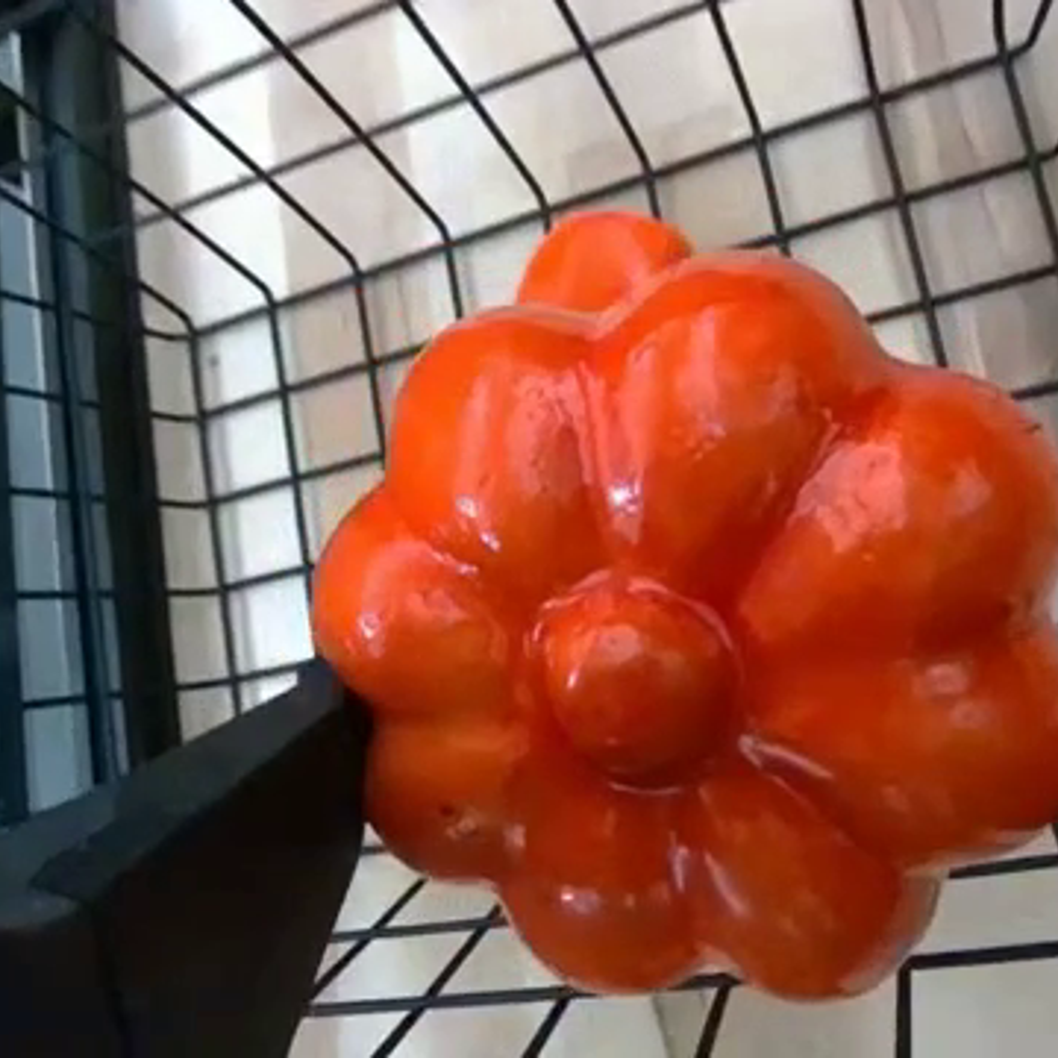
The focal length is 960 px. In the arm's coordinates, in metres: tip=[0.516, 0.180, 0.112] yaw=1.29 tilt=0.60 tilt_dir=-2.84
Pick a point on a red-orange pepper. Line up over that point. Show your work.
Red-orange pepper: pixel (692, 615)
Spot straight below the gripper: (716, 705)
Offset right in the image ≈ 0.005 m (measured parallel to the ground, though from here the point appears left of the landing spot)
Offset up in the image ≈ 0.009 m
Image right, in the arm's axes = (cos(yaw), sin(yaw)) = (cos(1.29), sin(1.29)) = (0.277, 0.961)
Image up, in the arm's axes = (-sin(yaw), cos(yaw)) = (-0.961, 0.277)
Move = offset right × image right + offset up × image up = 0.005 × (0.277, 0.961) + 0.009 × (-0.961, 0.277) = (-0.007, 0.007) m
New position = tip + move = (0.516, 0.180) + (-0.007, 0.007) = (0.509, 0.187) m
Distance to move = √((-0.007)² + 0.007²) = 0.010 m
Lined up before the move (within 0.02 m)? 0.010 < 0.02, so yes
